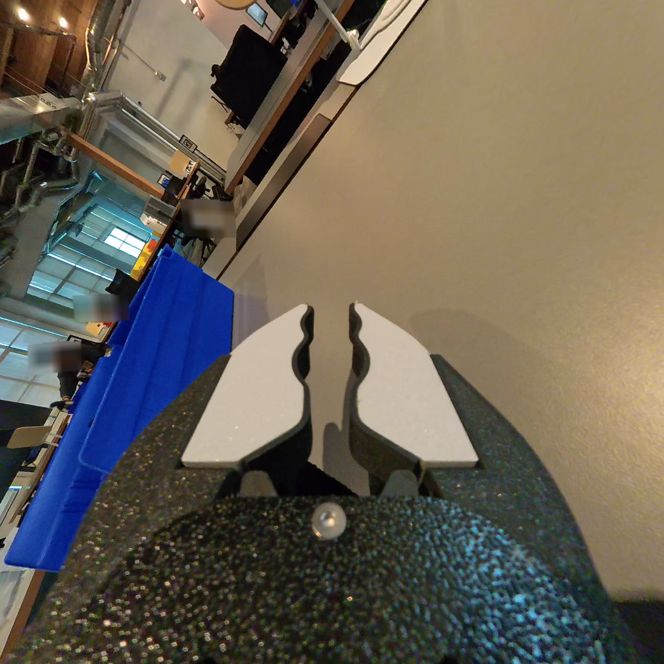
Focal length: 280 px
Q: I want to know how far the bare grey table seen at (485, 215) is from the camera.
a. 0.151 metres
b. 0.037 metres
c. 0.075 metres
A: a. 0.151 metres
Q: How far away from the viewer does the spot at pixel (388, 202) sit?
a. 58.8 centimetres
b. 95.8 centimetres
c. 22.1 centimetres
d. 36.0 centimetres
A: c. 22.1 centimetres
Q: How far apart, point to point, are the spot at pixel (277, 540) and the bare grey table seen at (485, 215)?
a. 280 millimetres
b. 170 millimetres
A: b. 170 millimetres
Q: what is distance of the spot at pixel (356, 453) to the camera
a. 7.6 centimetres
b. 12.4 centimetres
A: a. 7.6 centimetres
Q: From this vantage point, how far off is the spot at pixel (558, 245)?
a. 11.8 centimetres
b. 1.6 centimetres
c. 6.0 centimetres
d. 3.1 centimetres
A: a. 11.8 centimetres
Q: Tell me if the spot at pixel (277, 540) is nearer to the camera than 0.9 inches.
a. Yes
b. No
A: b. No
